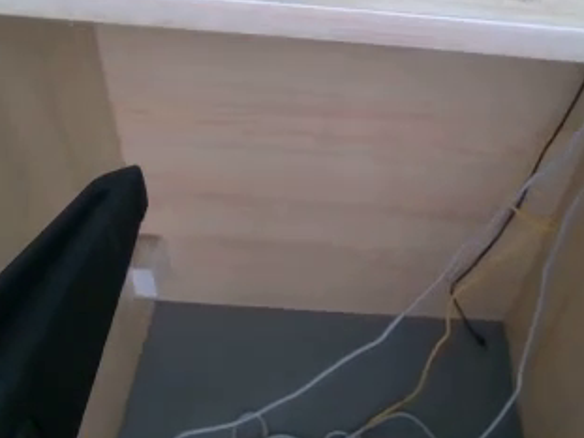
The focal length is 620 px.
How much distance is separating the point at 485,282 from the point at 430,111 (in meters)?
0.423

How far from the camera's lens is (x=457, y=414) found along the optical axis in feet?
3.729

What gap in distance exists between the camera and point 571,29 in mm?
301

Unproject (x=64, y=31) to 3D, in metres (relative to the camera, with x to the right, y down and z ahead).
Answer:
(-0.278, -0.229, 0.767)

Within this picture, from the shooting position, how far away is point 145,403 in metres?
1.150

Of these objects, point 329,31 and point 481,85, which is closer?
point 329,31

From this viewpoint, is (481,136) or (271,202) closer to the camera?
(481,136)

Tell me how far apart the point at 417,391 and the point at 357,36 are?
3.213 feet

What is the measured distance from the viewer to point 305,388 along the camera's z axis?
1.171m

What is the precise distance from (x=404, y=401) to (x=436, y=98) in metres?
0.586

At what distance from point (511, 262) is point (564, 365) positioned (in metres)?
0.223

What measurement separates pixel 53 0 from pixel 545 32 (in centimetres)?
24.4

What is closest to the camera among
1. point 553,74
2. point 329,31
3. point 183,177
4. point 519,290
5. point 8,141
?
point 329,31

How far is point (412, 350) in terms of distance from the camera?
1.213 m

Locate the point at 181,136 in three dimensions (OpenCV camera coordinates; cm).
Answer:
(-17.4, -12.8, 97.5)

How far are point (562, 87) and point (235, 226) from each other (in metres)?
0.593

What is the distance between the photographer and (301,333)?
1.240 m

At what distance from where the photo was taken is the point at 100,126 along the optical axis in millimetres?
904

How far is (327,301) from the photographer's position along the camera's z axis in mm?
1262

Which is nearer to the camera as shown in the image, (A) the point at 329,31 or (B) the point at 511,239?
(A) the point at 329,31

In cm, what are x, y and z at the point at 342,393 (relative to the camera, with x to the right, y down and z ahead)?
(9.5, 33.2, 116.3)

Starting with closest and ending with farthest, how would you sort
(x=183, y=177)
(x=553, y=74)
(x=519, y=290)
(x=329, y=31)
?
(x=329, y=31) < (x=553, y=74) < (x=183, y=177) < (x=519, y=290)

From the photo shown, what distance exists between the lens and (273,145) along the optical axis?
97.4cm
